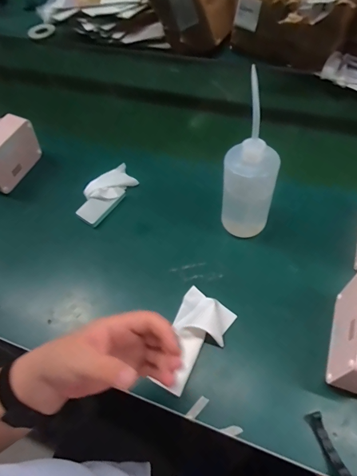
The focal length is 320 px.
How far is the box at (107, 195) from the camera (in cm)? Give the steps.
Edge pixels: (126, 166), (77, 215)
Actual size ≈ 13.1 cm
Apparent size = √((126 - 77)² + (215 - 166)²) = 69 px
Distance = focal length × actual size / apparent size = 320 × 13.1 / 69 = 60.8 cm
